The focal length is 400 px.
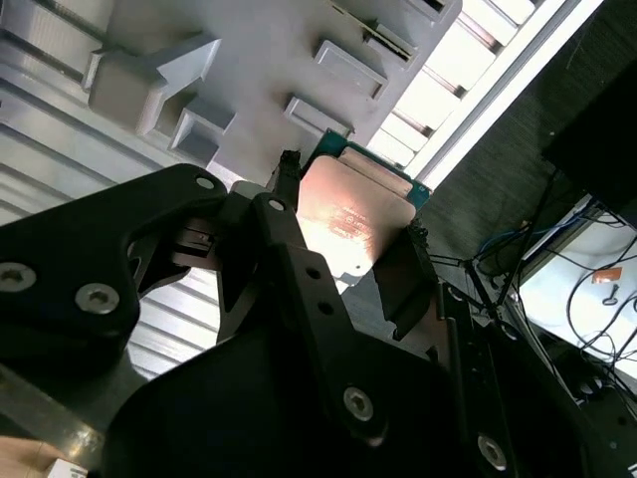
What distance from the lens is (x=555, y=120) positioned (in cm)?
117.6

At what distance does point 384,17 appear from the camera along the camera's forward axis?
0.935 feet

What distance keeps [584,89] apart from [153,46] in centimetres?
124.8

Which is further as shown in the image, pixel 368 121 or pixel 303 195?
pixel 368 121

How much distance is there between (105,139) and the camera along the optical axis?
347mm

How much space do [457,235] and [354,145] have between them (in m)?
1.370

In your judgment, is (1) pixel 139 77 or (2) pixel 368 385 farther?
(1) pixel 139 77

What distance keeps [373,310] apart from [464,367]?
1588 mm

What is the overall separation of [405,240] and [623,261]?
4.911 ft

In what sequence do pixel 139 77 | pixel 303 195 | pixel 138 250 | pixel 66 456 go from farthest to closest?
1. pixel 139 77
2. pixel 303 195
3. pixel 138 250
4. pixel 66 456

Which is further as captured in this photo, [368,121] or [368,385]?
[368,121]

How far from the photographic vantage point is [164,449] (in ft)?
0.167

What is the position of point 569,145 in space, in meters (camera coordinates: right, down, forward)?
(0.737, -0.266, 1.139)

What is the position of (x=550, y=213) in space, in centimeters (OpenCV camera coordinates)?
(79.5, -8.0, 133.0)

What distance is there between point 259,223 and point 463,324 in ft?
0.190

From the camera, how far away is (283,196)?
0.394ft

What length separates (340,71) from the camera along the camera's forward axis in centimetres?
29.7

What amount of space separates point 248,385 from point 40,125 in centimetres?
37.9

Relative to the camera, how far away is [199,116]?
28.9cm

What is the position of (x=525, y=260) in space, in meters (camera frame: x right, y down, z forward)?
(0.683, 0.076, 1.288)

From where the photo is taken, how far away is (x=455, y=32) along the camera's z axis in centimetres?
29.5

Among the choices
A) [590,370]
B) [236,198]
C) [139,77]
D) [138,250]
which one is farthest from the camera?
[590,370]

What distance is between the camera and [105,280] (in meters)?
0.067
